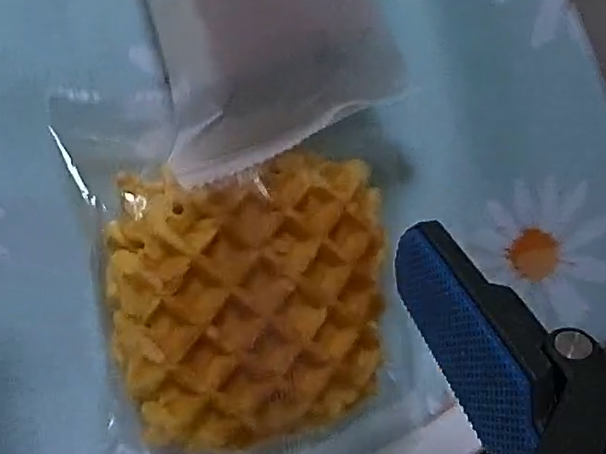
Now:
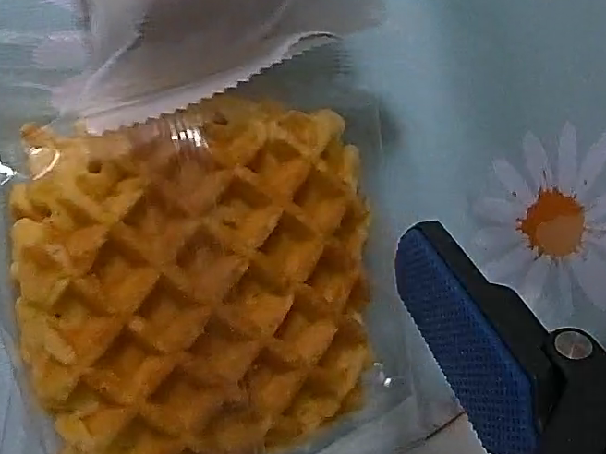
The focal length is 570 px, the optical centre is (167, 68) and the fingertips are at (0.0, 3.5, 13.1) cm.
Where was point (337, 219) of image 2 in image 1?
[361, 248]
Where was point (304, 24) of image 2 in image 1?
[345, 95]
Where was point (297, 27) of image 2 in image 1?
[339, 97]
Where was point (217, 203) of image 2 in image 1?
[272, 237]
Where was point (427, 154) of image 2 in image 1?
[434, 187]
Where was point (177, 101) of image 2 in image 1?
[247, 160]
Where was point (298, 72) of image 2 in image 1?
[336, 129]
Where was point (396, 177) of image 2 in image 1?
[408, 208]
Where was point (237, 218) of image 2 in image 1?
[287, 249]
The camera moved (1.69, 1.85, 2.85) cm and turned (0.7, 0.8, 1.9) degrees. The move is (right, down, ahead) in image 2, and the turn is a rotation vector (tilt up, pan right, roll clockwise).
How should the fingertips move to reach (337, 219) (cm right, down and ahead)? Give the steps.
In image 1: (361, 248)
Lens distortion: too large to triangulate
Depth ≈ 11.6 cm
Right of the camera ≈ 3.7 cm
Down from the camera ≈ 3.2 cm
From the fingertips = (right, down, depth) - fingertips = (3.7, 3.2, 11.6) - (0.0, 3.5, 13.1) = (3.7, -0.3, -1.5) cm
Is that point where the fingertips would close? maybe
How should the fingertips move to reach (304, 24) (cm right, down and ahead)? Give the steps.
In image 1: (345, 95)
Lens distortion: small
Corrected for the turn = (345, 95) rotated by (-0.7, -0.8, -1.9) degrees = (337, 96)
Disparity in y = 96 - 24 = 72 px
Pixels from centre = 96 - 68 = 28 px
Depth = (focal length * move down - pixels from centre * move ahead) / disparity = (570 * 1.85 - 28 * 2.85) / 72 = (1054.5 - 79.8) / 72 = 974.7 / 72 = 13.5 cm
Right of the camera = (x - centre x) * depth / focal length = (304 - 167) * 13.5 / 570 = 3.2 cm
Down from the camera = (y - centre y) * depth / focal length = (24 - 68) * 13.5 / 570 = -1.0 cm
From the fingertips = (right, down, depth) - fingertips = (3.2, -1.0, 13.5) - (0.0, 3.5, 13.1) = (3.2, -4.5, 0.4) cm
Is that point where the fingertips would close? no
